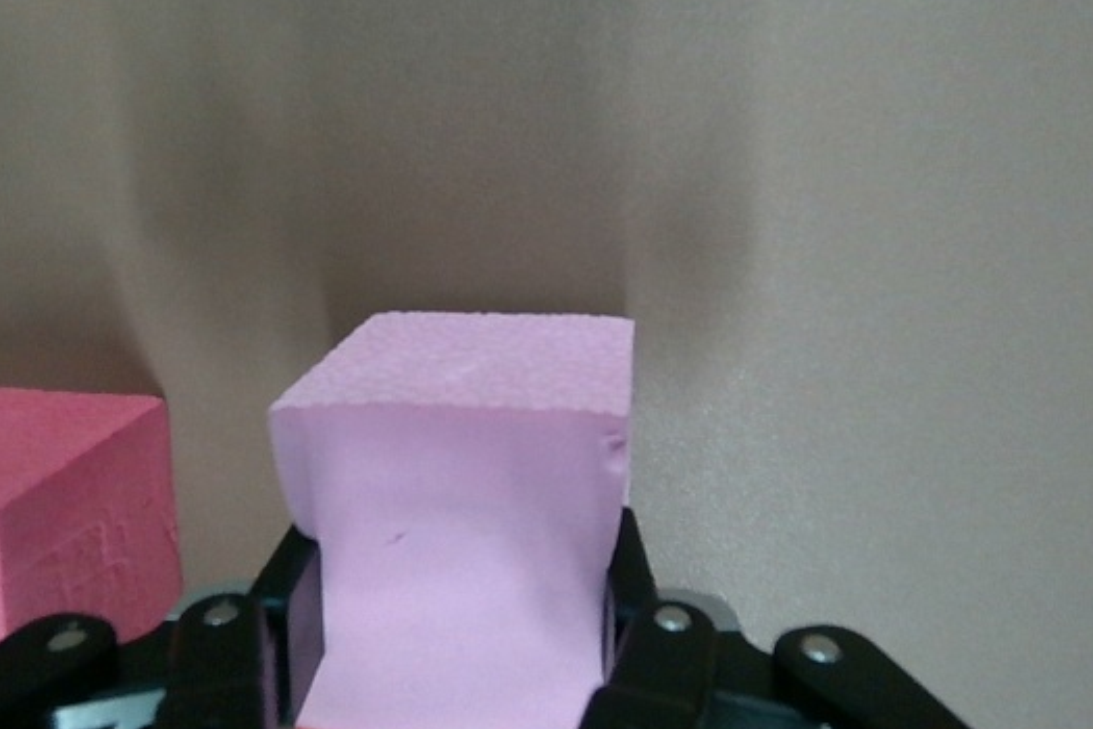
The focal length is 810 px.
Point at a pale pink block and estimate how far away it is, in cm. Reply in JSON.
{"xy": [454, 446], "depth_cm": 12.6}
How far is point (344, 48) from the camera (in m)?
0.19
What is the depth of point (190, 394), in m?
0.21
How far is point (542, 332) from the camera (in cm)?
16.7
